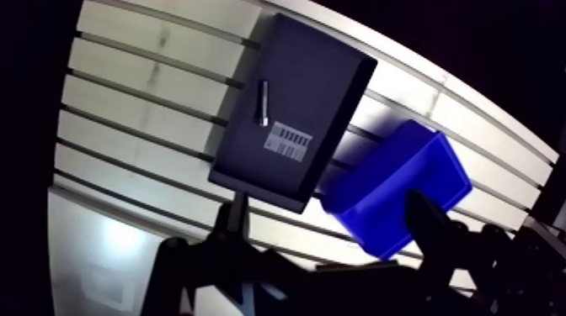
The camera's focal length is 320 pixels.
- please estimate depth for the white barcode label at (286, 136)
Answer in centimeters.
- about 38.7 cm
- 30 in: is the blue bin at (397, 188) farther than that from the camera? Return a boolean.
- false
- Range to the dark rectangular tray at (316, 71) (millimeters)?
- about 360 mm
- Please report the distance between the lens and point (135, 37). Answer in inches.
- about 13.4 in
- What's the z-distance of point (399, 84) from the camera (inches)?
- about 14.8 in
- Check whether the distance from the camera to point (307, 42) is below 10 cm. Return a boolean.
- false
